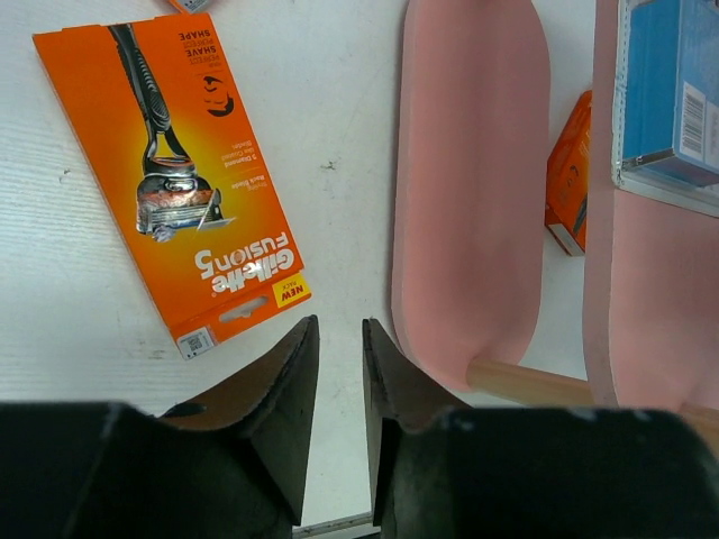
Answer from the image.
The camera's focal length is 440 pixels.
> How does the orange pack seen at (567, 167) compare with the orange Gillette blister card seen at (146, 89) in distance from the camera? Answer farther or closer.
farther
> Horizontal position check: is the orange Gillette blister card right or left of the orange pack in the image?
left
> Is the orange Gillette blister card less broad than 20cm?
yes
